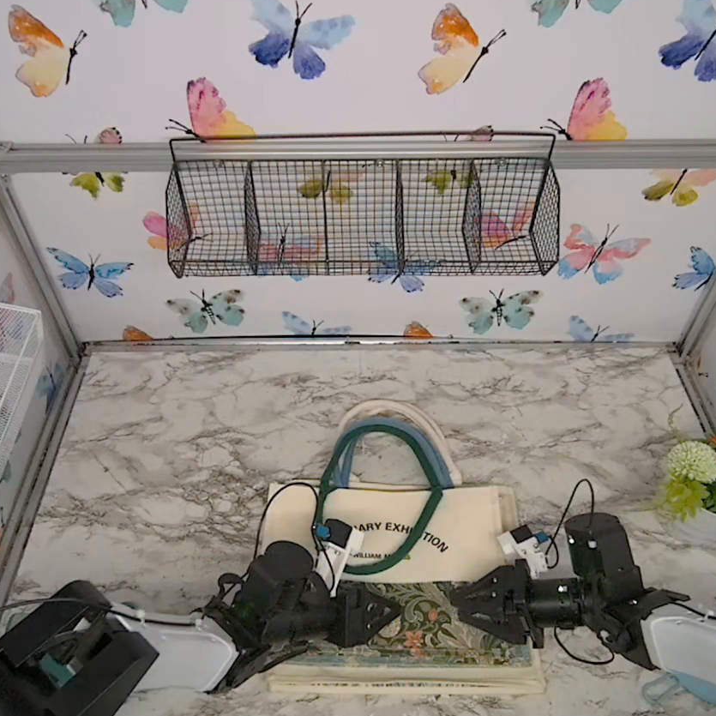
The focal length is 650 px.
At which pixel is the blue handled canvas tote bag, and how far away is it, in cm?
(348, 457), 103.6 cm
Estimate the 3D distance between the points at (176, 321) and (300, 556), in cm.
67.0
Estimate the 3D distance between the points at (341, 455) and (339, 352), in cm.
28.3
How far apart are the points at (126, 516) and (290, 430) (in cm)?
29.9
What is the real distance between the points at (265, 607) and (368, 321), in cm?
69.3
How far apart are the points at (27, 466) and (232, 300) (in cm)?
46.4
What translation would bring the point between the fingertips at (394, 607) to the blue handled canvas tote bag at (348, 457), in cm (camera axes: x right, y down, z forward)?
-6.0, -18.2, 19.0
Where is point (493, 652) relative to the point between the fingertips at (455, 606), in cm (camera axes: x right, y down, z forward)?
4.6, 5.5, -1.2
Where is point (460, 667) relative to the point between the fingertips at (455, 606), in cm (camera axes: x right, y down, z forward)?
0.9, 8.5, 1.9
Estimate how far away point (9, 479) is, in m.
1.077
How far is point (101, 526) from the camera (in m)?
0.997
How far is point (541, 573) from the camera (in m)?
0.821
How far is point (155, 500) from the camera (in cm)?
102.4
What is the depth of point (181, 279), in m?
0.970
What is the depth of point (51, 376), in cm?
121.9
